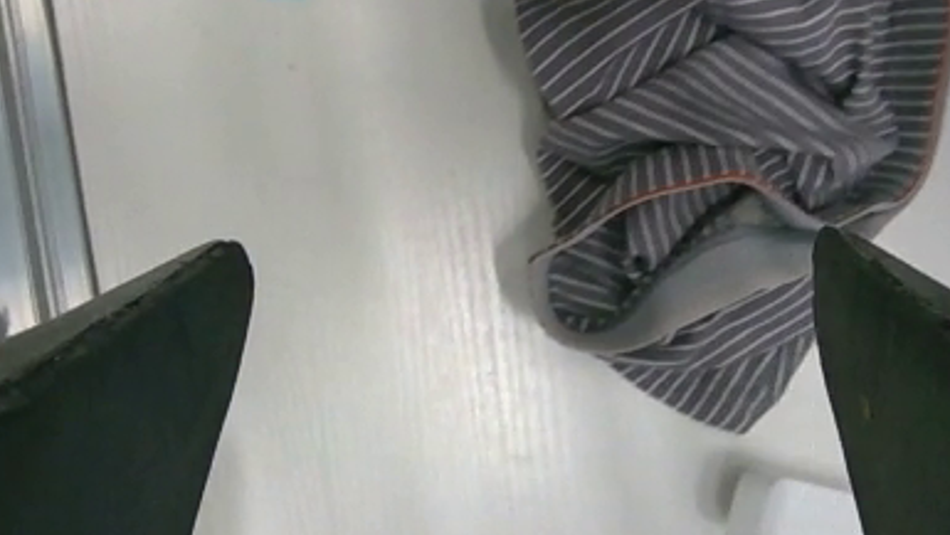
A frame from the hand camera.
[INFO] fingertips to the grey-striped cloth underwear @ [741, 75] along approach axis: 0.168 m
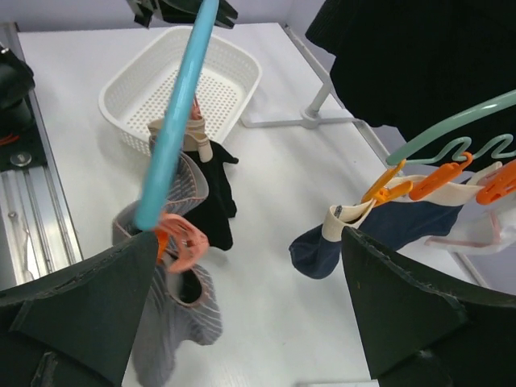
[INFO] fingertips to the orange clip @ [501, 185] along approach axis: 0.156 m
